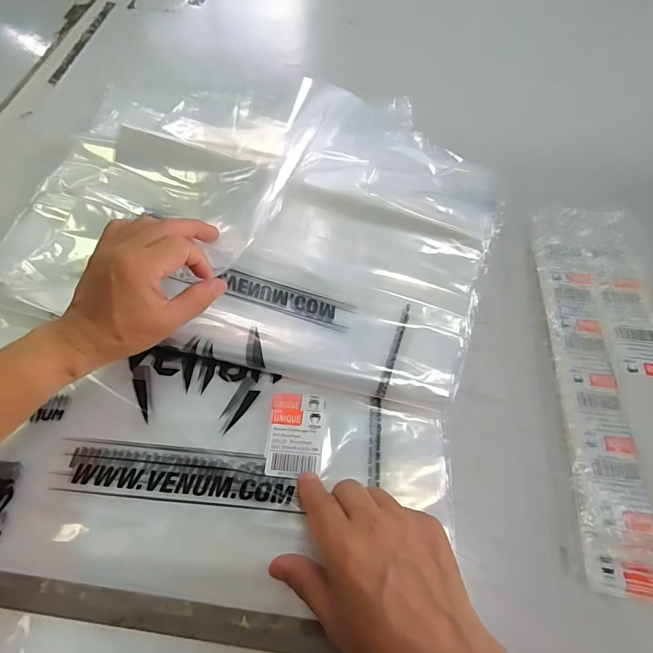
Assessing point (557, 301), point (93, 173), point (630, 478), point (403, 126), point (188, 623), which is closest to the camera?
point (188, 623)

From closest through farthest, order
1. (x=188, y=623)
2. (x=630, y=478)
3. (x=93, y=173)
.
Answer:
(x=188, y=623), (x=630, y=478), (x=93, y=173)

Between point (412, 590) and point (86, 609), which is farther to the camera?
point (86, 609)

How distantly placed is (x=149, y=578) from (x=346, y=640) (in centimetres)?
14.7

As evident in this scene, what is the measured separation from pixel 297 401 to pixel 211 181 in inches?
11.49

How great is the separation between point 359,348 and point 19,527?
0.294 metres

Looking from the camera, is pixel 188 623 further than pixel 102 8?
No

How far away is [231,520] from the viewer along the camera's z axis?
0.307m

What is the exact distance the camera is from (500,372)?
379 millimetres

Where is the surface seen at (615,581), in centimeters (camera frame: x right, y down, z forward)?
(20.5, 18.2, 29.1)

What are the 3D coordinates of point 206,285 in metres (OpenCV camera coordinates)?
(-0.102, -0.035, 0.347)

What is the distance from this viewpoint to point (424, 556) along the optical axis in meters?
0.250

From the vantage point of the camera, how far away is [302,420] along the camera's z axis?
1.149 ft

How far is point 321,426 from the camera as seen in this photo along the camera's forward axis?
347mm

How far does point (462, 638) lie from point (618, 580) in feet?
0.490

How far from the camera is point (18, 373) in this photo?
0.926 feet

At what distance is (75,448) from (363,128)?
483mm

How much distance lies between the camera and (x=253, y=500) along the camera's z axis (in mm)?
314

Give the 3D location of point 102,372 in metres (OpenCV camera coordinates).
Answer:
(-0.203, 0.042, 0.370)

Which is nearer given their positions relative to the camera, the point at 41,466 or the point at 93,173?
the point at 41,466

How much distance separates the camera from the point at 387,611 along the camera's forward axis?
8.94 inches

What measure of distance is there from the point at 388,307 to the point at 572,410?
7.15 inches

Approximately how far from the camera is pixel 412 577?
0.781ft
